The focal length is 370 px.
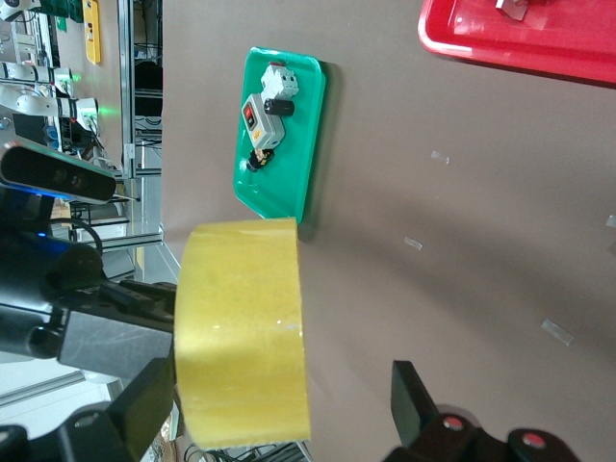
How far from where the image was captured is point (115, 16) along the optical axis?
1.697m

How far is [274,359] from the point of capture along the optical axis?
149mm

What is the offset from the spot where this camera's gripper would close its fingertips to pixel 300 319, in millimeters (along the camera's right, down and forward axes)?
(7, -25, -14)

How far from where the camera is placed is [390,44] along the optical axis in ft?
1.731

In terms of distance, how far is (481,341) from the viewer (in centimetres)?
47.5

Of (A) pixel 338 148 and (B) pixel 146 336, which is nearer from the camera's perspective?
(B) pixel 146 336

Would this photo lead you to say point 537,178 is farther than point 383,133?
No

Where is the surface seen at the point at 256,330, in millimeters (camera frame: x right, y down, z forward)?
(-22, 39, 150)

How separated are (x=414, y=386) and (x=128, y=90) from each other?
2.018 metres

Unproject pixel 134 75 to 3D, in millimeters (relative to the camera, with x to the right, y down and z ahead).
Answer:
(-898, -801, 1882)

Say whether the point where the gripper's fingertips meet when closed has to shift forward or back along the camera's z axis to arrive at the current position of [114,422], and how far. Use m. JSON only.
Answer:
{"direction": "back", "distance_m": 0.053}

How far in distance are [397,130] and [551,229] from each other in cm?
24.1

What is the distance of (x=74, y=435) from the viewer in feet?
0.326

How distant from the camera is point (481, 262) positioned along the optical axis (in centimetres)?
46.2

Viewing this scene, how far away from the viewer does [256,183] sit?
860mm

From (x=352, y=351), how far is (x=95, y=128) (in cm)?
232.7

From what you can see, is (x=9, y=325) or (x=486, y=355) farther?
(x=486, y=355)

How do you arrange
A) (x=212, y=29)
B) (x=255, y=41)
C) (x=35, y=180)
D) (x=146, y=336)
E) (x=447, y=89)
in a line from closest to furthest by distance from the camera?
(x=146, y=336) < (x=35, y=180) < (x=447, y=89) < (x=255, y=41) < (x=212, y=29)

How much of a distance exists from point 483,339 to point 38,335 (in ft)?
1.531

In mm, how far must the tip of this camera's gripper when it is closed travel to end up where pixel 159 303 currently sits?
92

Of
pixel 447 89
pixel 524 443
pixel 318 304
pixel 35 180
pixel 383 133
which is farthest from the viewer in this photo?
pixel 318 304

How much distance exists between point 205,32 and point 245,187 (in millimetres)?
464

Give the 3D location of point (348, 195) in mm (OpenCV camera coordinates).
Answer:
(65, -62, 634)

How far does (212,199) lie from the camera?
1093 millimetres

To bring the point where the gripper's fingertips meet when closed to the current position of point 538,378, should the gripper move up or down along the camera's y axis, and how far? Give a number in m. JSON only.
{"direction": "down", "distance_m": 0.109}

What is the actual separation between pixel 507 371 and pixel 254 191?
2.011ft

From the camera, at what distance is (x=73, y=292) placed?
7.93 inches
